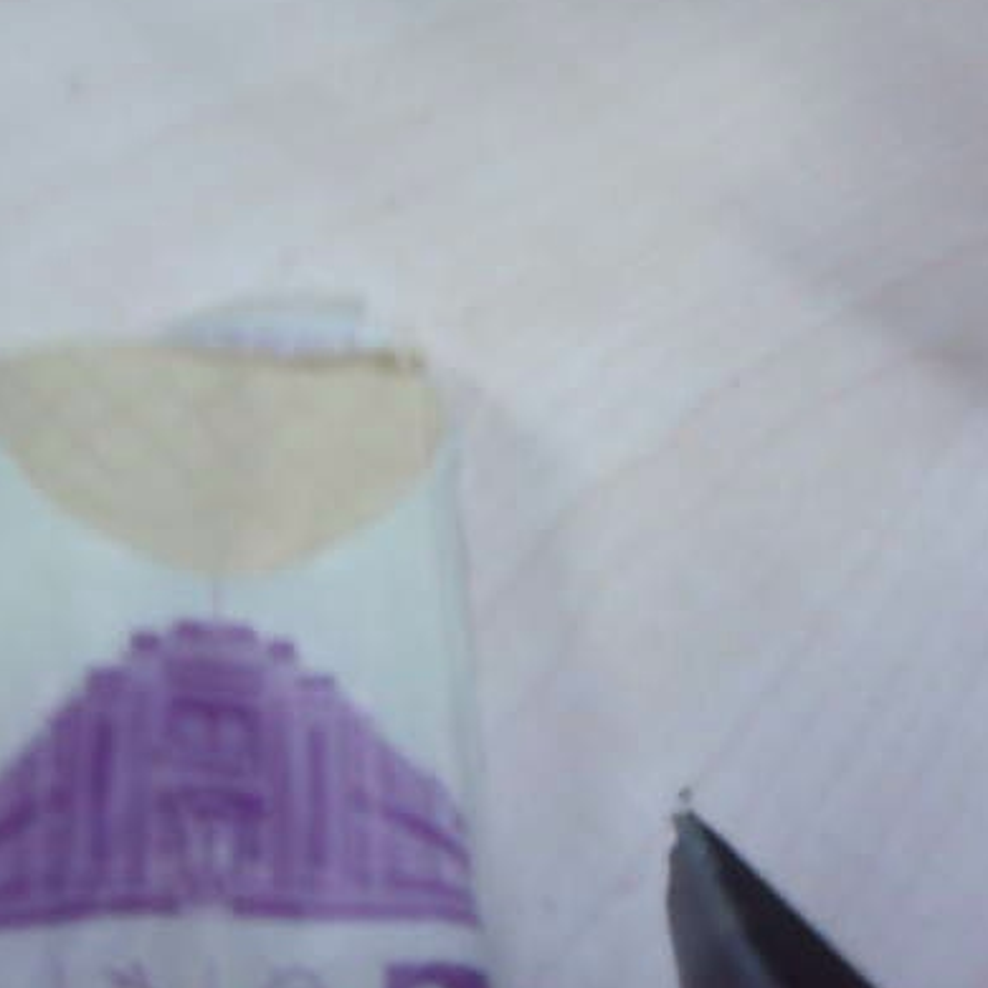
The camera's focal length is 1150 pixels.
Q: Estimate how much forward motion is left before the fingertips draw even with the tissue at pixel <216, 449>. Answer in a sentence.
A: Depth-wise, along the approach, the tissue at pixel <216, 449> lies in front of the fingers by 0.036 meters.
